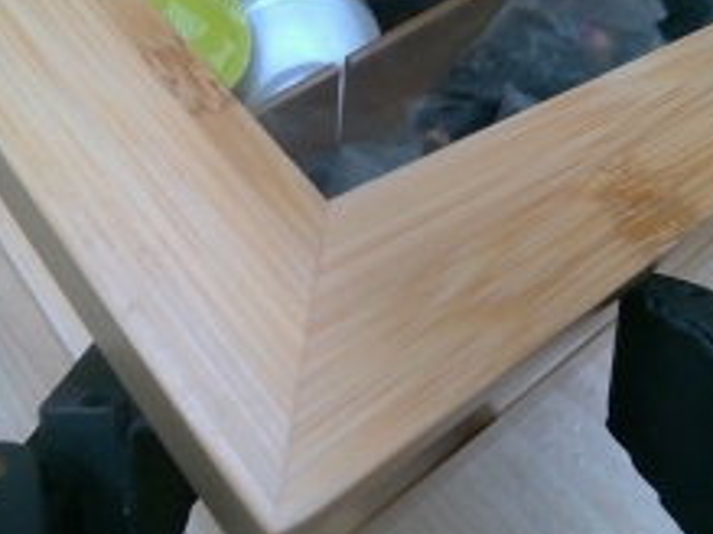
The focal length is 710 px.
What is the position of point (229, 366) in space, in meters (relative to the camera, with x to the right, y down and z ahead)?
(-0.012, 0.009, 0.065)

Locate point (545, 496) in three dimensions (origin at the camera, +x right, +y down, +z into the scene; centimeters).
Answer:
(5.1, 6.2, 19.0)

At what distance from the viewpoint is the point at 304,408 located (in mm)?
64

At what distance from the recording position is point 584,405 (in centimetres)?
20.2

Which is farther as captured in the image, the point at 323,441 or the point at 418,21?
the point at 418,21

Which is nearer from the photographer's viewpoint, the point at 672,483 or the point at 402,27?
the point at 672,483

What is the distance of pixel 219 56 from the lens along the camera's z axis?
6.61 inches

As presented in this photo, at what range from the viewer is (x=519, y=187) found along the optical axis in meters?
0.083

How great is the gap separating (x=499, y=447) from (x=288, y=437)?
0.144 m

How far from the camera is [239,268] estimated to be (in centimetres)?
7.0

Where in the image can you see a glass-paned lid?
(206, 190)

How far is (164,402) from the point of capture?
6.4cm

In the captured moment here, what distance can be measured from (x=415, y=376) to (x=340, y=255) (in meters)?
0.015

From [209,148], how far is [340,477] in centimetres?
3.8

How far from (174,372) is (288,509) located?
0.62 inches

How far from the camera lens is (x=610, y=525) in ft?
0.615

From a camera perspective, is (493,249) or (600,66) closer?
(493,249)

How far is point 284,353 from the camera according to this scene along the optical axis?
0.067 m
